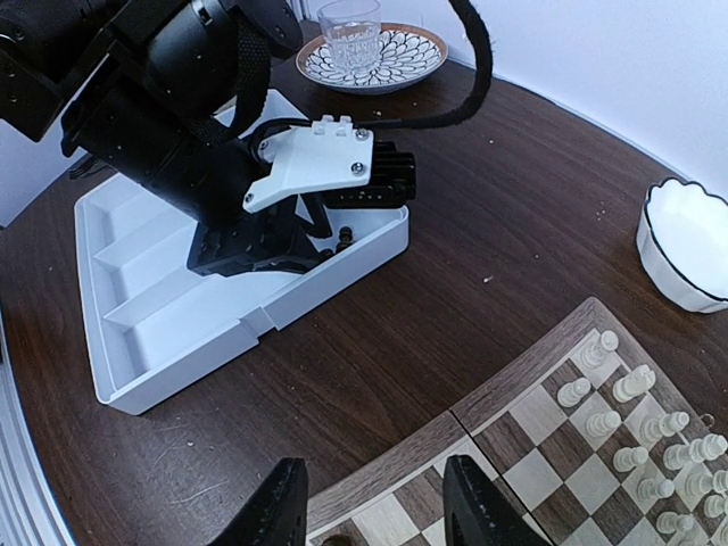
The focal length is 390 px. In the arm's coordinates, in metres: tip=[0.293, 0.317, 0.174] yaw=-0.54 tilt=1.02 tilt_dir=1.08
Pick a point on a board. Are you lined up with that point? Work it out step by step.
Board: at (554, 472)
Spot straight below the gripper: (397, 492)
Error right in the picture ≈ 0.097 m
Error up in the picture ≈ 0.001 m
Picture right, in the arm's axes = (cos(yaw), sin(yaw)) = (cos(-0.54), sin(-0.54)) = (0.858, -0.514)
Picture up, in the arm's axes = (-sin(yaw), cos(yaw)) = (0.514, 0.858)
Move = error right * picture right + error up * picture up = 0.097 * (0.858, -0.514) + 0.001 * (0.514, 0.858) = (0.084, -0.049) m
Target = tip + move = (0.293, 0.317) + (0.084, -0.049) = (0.377, 0.268) m
Distance to move = sqrt(0.084^2 + (-0.049)^2) = 0.097 m
Lined up (within 0.02 m)? 0.097 >= 0.02, so no
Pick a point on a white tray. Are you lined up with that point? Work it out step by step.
White tray: at (165, 324)
Spot straight below the gripper: (397, 492)
Error right in the picture ≈ -0.197 m
Error up in the picture ≈ 0.129 m
Picture right, in the arm's axes = (cos(yaw), sin(yaw)) = (cos(-0.54), sin(-0.54)) = (0.858, -0.514)
Picture up, in the arm's axes = (-sin(yaw), cos(yaw)) = (0.514, 0.858)
Move = error right * picture right + error up * picture up = -0.197 * (0.858, -0.514) + 0.129 * (0.514, 0.858) = (-0.103, 0.212) m
Target = tip + move = (0.293, 0.317) + (-0.103, 0.212) = (0.190, 0.529) m
Distance to move = sqrt((-0.103)^2 + 0.212^2) = 0.236 m
Lined up (within 0.02 m)? 0.236 >= 0.02, so no
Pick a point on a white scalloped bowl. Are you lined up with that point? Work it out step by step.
White scalloped bowl: at (684, 222)
Spot straight below the gripper: (397, 492)
Error right in the picture ≈ 0.307 m
Error up in the picture ≈ 0.200 m
Picture right, in the arm's axes = (cos(yaw), sin(yaw)) = (cos(-0.54), sin(-0.54)) = (0.858, -0.514)
Picture up, in the arm's axes = (-sin(yaw), cos(yaw)) = (0.514, 0.858)
Move = error right * picture right + error up * picture up = 0.307 * (0.858, -0.514) + 0.200 * (0.514, 0.858) = (0.366, 0.014) m
Target = tip + move = (0.293, 0.317) + (0.366, 0.014) = (0.659, 0.331) m
Distance to move = sqrt(0.366^2 + 0.014^2) = 0.366 m
Lined up (within 0.02 m)? 0.366 >= 0.02, so no
